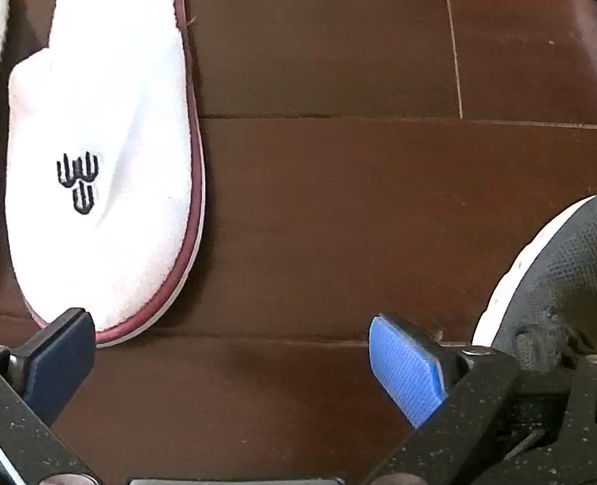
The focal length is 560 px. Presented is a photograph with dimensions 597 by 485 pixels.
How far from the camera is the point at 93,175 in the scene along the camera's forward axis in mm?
255

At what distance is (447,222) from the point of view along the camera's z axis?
0.28 metres

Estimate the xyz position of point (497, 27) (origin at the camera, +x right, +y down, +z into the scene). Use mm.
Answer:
(120, -123, 300)

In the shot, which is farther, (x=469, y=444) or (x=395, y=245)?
(x=395, y=245)

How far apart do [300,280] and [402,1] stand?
0.565 ft

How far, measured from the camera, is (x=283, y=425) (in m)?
0.27

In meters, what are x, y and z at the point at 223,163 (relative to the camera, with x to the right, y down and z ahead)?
(-0.040, -0.042, 0.298)

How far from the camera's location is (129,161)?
26.2cm

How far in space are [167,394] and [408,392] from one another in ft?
0.62

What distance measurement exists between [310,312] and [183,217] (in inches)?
3.09

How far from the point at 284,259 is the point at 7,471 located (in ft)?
0.74

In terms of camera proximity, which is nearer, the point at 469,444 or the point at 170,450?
the point at 469,444

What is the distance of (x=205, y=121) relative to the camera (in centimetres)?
30.3

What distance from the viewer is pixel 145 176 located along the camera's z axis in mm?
263

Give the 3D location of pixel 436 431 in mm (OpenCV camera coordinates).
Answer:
(20, 27, 78)

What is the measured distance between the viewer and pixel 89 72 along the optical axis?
272mm

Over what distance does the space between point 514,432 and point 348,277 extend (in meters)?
0.20

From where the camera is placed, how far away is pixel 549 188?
283 millimetres

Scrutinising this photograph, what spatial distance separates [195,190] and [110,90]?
6.8cm

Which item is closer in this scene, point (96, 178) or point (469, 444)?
point (469, 444)

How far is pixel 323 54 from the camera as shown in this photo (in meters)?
0.30
